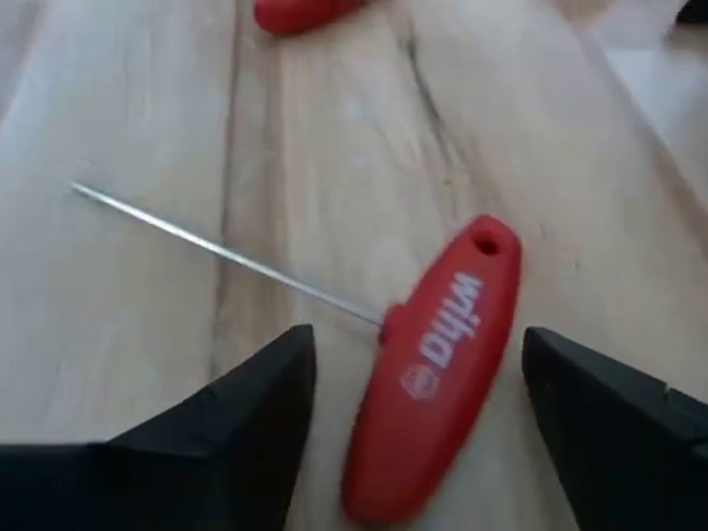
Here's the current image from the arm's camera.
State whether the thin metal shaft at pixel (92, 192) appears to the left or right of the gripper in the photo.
Left
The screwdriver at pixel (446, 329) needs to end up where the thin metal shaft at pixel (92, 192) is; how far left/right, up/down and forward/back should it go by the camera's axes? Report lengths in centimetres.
Left 9.4 cm, up 3.4 cm and forward 3.2 cm
